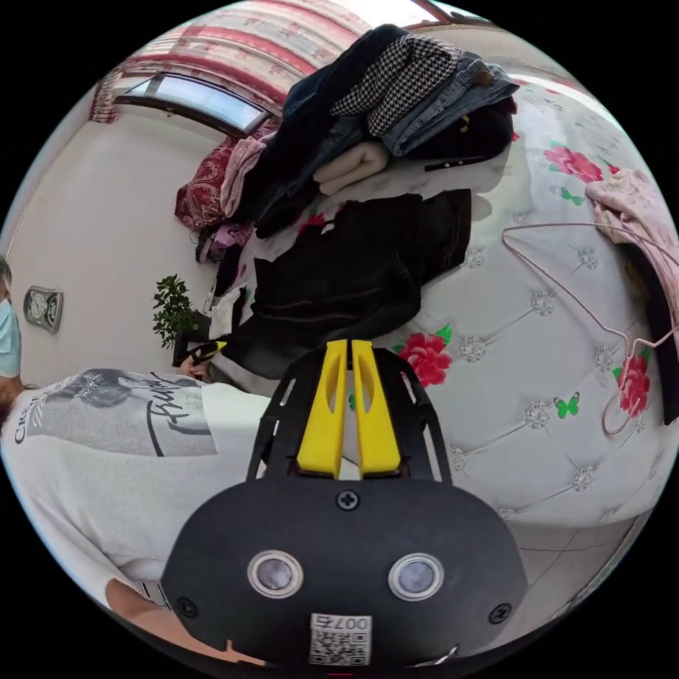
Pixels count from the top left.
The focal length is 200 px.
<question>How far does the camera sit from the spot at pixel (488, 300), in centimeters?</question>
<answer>approximately 24.4 cm</answer>
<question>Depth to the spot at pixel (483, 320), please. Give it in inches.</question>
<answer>approximately 9.7 in</answer>
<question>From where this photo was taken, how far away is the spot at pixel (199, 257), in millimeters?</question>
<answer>approximately 1300 mm</answer>
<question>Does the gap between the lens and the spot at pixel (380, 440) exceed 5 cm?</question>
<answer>yes</answer>
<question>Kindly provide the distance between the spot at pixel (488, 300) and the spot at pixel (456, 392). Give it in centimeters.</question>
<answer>approximately 14.4 cm</answer>
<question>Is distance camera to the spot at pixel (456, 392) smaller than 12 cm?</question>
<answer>no</answer>
